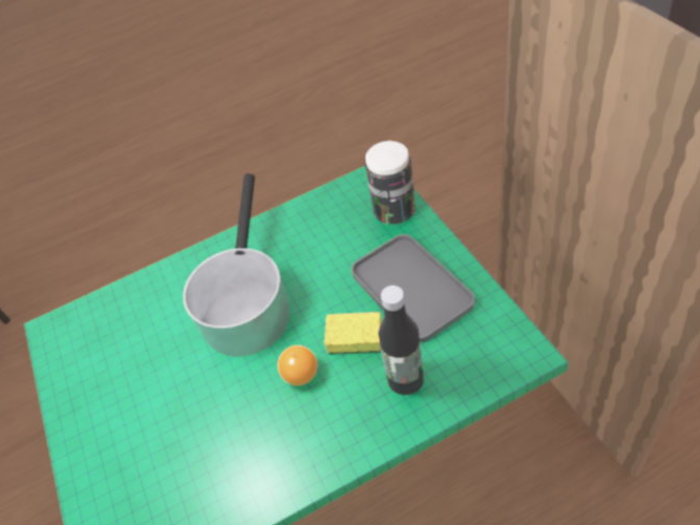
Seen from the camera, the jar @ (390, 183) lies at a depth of 1196 mm.
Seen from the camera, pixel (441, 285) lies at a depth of 1176 mm.
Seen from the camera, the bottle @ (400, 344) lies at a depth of 942 mm.
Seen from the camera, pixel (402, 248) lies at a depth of 1243 mm.
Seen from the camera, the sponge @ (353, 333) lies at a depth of 1099 mm.
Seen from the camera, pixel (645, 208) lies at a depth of 1215 mm.
